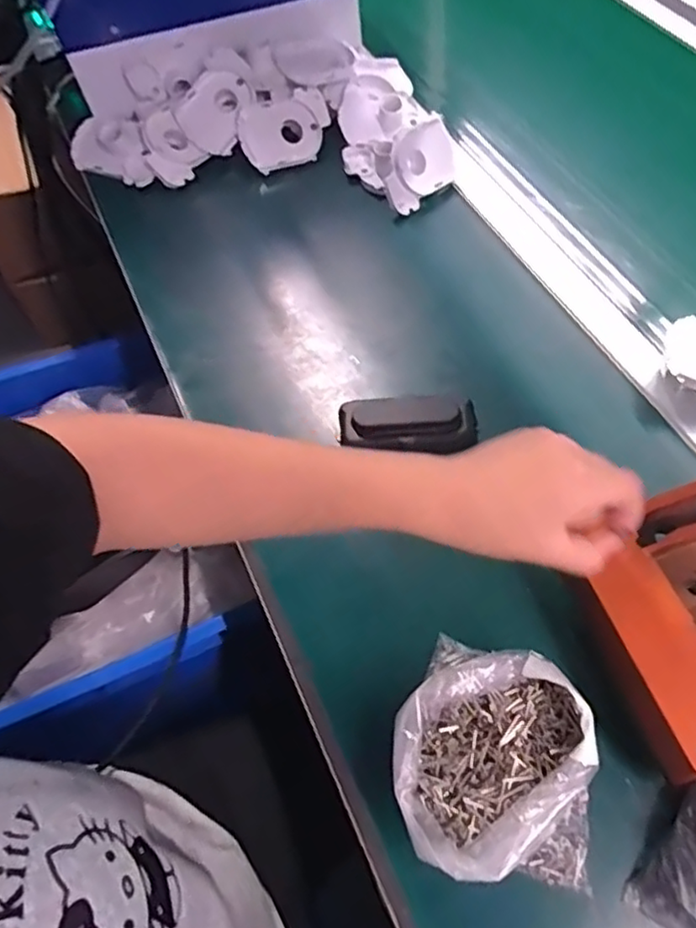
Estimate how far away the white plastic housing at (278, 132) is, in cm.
69.5
